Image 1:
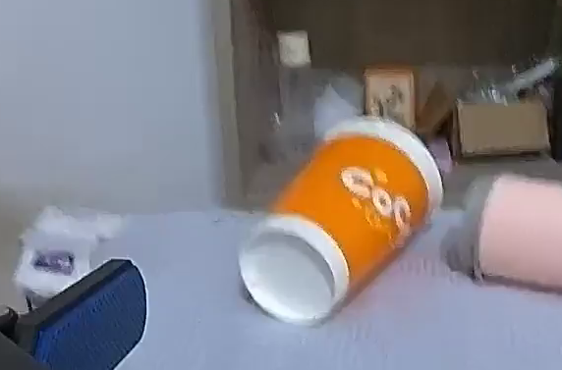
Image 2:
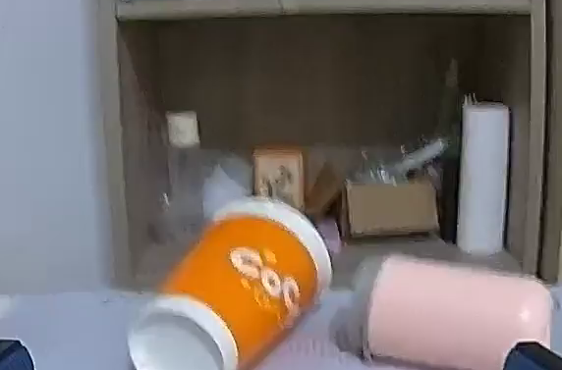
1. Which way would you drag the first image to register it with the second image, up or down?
down
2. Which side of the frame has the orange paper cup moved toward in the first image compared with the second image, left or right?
right
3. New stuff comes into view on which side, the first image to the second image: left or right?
right
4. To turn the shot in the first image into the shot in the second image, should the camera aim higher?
yes
